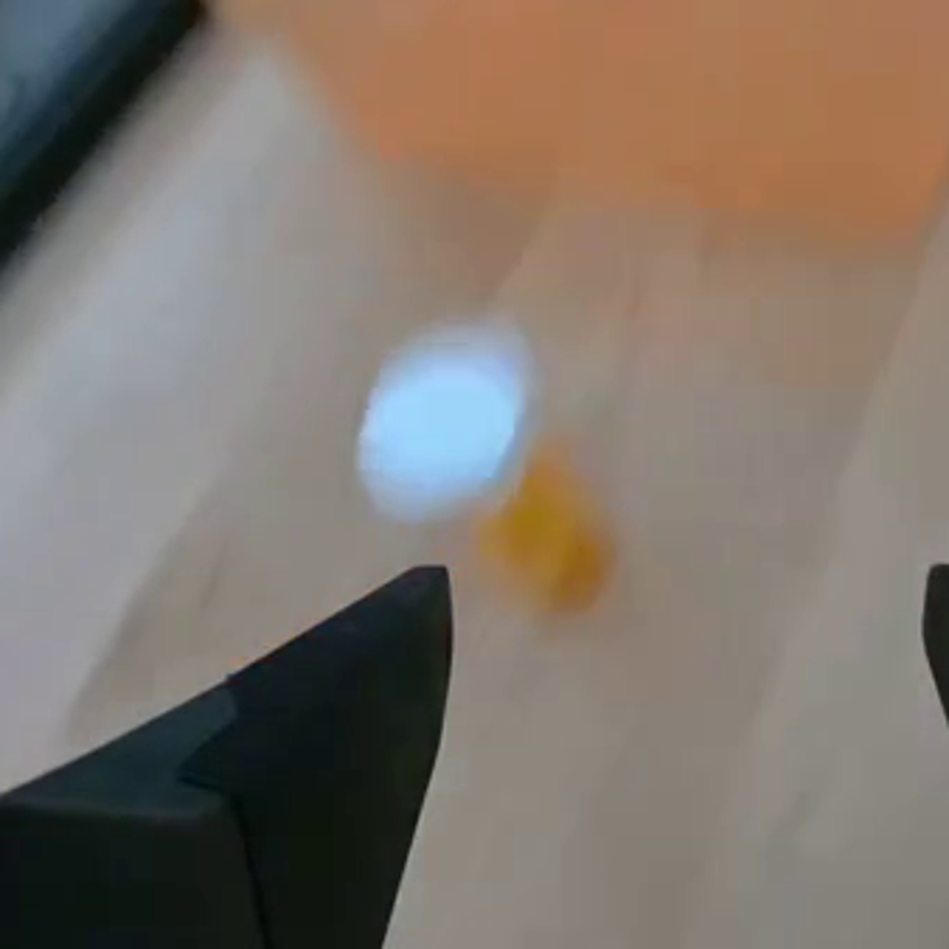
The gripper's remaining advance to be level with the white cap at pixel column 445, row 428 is 3 centimetres.
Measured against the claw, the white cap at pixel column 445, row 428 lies left.
